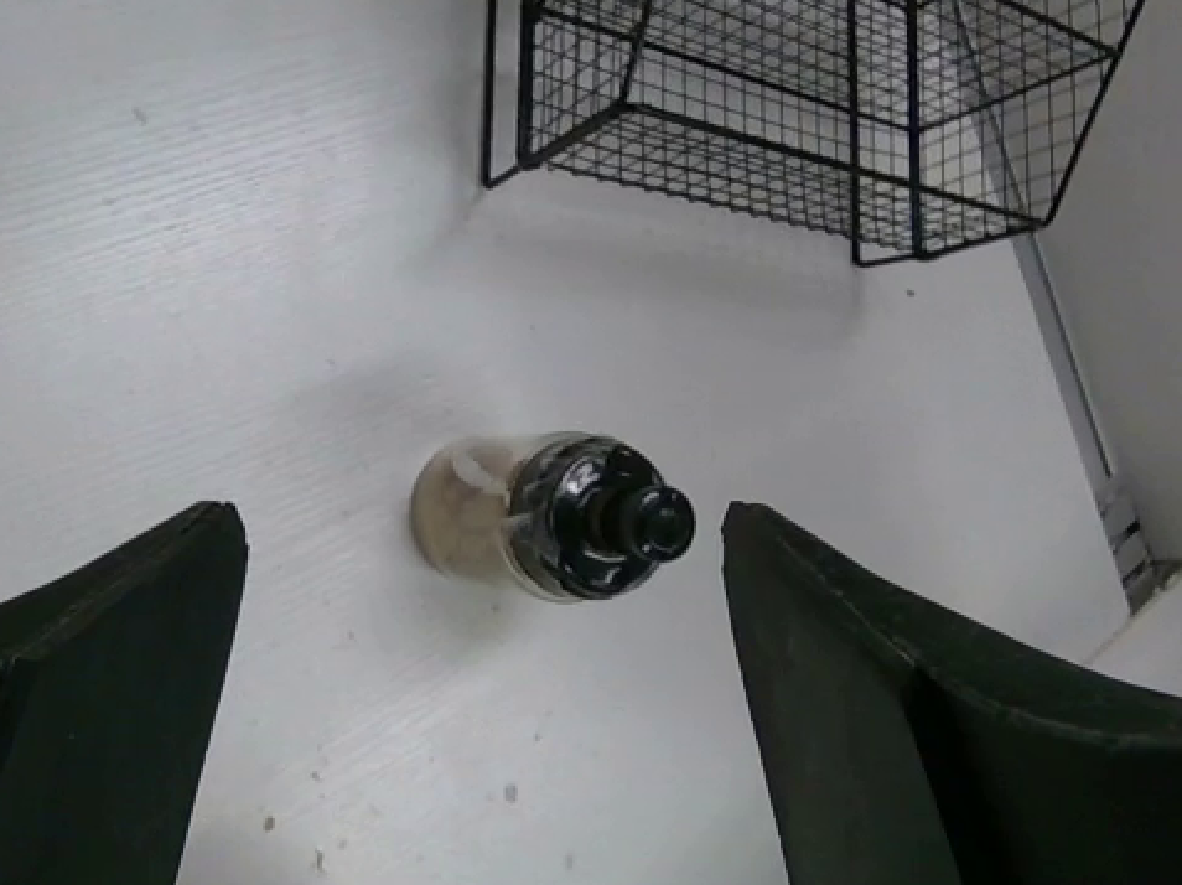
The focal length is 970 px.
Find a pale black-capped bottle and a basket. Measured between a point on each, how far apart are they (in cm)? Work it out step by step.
Pale black-capped bottle: pixel (566, 514), depth ≈ 33.1 cm
Basket: pixel (851, 30), depth ≈ 57.5 cm
Offset in the image plane ≈ 32.0 cm
Depth offset = 57.5 − 33.1 = 24.4 cm
Straight-line distance = √(offset in the image plane² + depth offset²) = √(32.0² + 24.4²) = 40.2 cm
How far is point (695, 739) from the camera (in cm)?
48.1
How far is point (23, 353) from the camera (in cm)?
35.3
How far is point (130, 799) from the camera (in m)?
0.105
